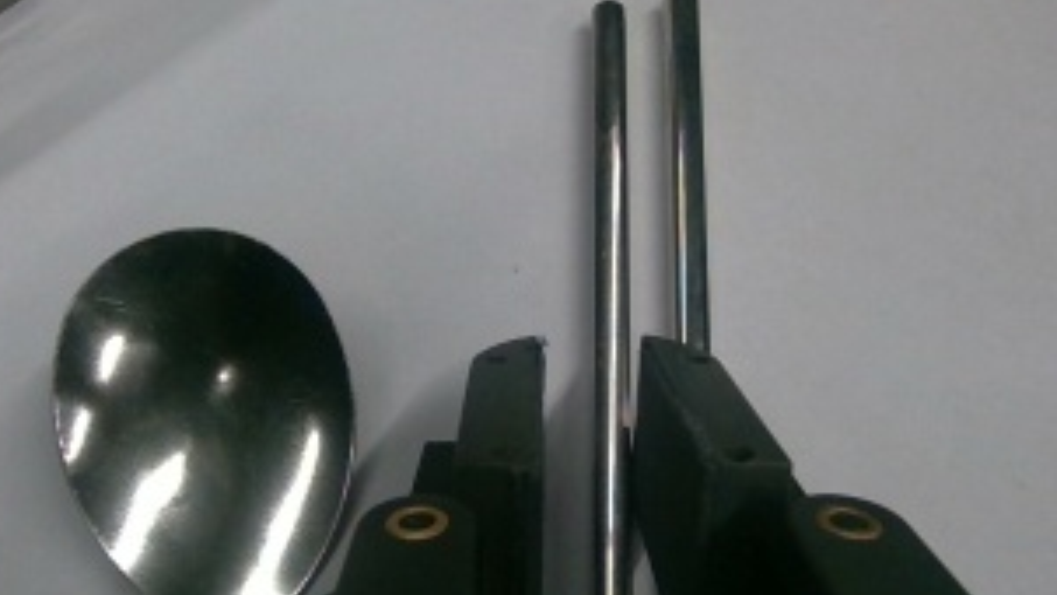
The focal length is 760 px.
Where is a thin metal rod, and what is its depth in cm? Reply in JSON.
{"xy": [610, 176], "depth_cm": 13.7}
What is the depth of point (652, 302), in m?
0.13
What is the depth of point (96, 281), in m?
0.10
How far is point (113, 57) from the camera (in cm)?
13.8
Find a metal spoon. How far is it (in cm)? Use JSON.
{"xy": [204, 414], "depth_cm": 9.7}
